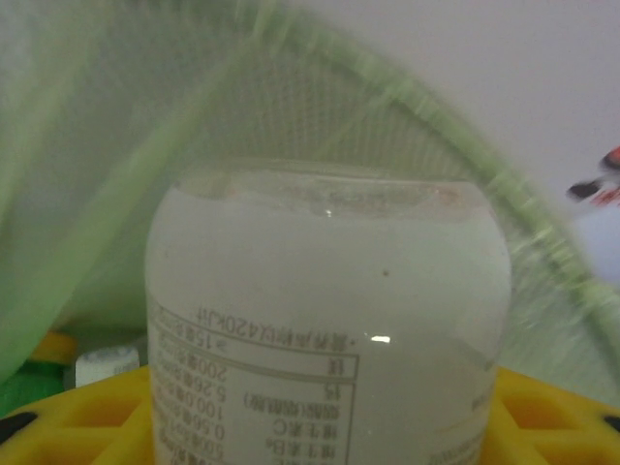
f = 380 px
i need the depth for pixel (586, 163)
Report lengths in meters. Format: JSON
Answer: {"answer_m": 0.248}
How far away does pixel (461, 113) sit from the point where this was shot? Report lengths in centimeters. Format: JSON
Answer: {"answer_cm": 21.2}
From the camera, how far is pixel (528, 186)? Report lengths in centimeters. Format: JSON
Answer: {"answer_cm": 27.0}
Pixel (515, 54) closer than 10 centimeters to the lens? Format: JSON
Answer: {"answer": false}
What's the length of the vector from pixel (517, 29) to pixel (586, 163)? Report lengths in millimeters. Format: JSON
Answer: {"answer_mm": 128}
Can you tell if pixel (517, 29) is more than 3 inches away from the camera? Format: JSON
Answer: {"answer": true}
